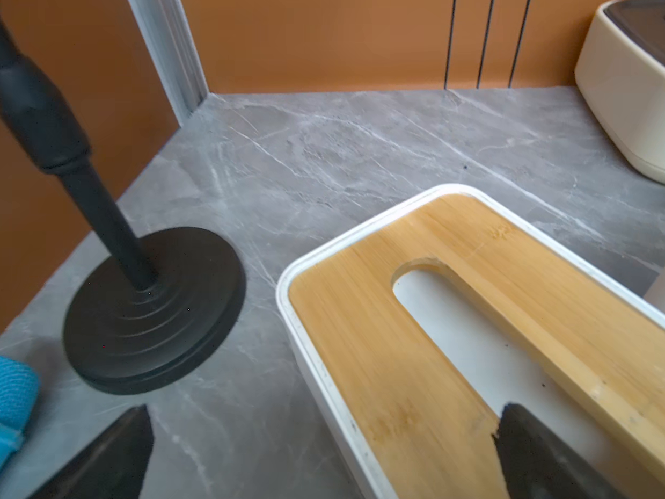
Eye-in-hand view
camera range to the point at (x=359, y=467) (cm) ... 12.5
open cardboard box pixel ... no open cardboard box in view
